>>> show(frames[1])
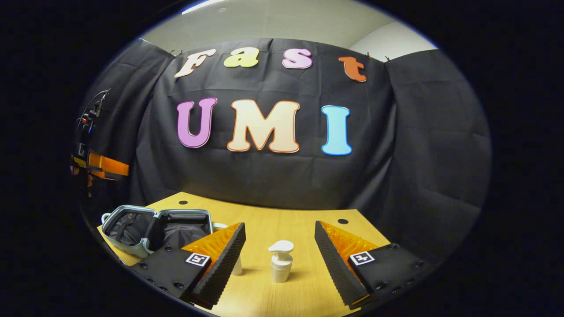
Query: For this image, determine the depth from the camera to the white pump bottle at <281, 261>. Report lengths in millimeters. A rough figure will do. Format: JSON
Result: {"estimate_mm": 226}
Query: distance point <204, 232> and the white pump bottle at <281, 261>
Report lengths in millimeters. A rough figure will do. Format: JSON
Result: {"estimate_mm": 338}
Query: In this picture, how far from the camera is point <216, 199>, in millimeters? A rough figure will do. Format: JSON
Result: {"estimate_mm": 753}
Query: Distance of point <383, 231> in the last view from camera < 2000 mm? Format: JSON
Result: {"estimate": true}
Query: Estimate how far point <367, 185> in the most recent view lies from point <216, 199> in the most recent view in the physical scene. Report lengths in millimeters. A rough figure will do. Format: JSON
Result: {"estimate_mm": 916}
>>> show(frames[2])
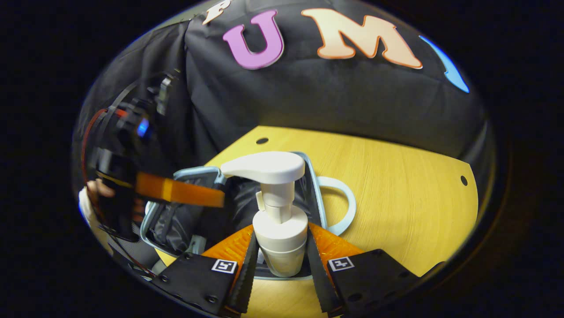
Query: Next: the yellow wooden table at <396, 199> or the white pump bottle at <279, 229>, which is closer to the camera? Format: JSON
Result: {"estimate": "white pump bottle"}
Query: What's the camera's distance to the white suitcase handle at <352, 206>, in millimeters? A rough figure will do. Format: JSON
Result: {"estimate_mm": 252}
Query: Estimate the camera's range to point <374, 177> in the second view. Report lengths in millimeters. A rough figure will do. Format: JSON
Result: {"estimate_mm": 343}
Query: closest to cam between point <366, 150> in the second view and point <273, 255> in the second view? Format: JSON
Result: {"estimate": "point <273, 255> in the second view"}
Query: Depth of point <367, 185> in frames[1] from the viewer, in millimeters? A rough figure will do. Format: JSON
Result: {"estimate_mm": 741}
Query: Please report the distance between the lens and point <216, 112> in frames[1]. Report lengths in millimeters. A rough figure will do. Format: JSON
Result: {"estimate_mm": 667}
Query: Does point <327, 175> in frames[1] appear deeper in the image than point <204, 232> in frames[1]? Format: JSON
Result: {"estimate": true}
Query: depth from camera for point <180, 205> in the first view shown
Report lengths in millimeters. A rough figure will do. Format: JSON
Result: {"estimate_mm": 593}
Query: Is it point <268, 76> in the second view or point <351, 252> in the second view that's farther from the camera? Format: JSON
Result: {"estimate": "point <268, 76> in the second view"}
